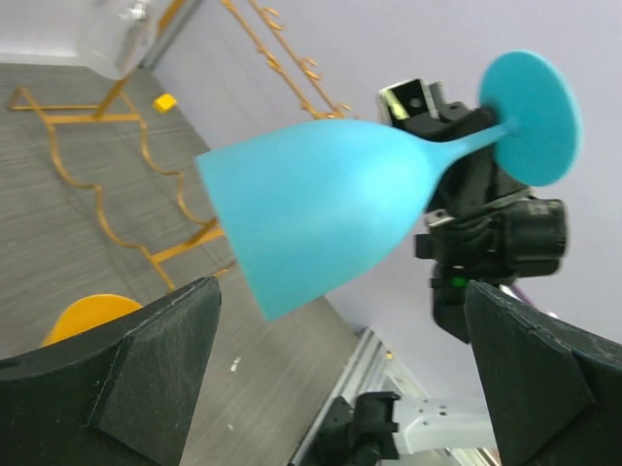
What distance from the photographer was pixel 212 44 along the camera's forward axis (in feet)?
2.751

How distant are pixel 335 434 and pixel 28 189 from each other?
539mm

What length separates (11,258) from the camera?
1.644 ft

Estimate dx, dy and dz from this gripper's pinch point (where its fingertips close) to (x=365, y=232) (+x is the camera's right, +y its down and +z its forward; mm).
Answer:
(12, -19, 18)

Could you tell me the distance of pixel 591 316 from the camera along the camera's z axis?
706 mm

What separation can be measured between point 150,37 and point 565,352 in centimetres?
55.3

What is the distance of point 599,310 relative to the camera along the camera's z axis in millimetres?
697

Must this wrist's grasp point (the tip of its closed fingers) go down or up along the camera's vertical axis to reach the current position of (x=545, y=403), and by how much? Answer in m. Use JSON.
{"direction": "down", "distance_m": 0.017}

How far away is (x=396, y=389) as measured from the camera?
85.0 cm

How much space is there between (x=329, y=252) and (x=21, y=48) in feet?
2.443

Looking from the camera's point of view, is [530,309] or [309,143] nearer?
[530,309]

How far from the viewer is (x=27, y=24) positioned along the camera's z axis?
65.3 cm

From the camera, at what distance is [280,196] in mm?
159

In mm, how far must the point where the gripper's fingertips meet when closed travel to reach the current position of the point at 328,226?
24

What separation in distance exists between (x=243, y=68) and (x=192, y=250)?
0.380 meters

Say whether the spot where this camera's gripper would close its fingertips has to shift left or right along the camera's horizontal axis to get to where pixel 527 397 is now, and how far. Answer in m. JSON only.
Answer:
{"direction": "right", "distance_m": 0.040}

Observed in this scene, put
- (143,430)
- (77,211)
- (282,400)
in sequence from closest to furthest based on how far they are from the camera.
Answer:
(143,430), (77,211), (282,400)

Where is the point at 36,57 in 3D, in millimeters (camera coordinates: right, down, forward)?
(-429, -276, 694)

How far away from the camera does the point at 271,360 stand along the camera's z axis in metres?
0.674

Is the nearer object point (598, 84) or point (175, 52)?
point (598, 84)

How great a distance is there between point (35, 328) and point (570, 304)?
80.0cm

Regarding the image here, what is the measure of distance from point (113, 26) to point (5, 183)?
0.237 metres

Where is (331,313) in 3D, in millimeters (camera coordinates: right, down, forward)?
(44, 162, 849)

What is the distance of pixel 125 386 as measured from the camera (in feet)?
0.295

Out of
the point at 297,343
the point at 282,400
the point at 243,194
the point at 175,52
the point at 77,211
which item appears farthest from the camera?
the point at 175,52

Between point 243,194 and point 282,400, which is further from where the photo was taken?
point 282,400

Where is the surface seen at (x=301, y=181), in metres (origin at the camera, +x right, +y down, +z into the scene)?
(-0.003, -0.020, 0.161)
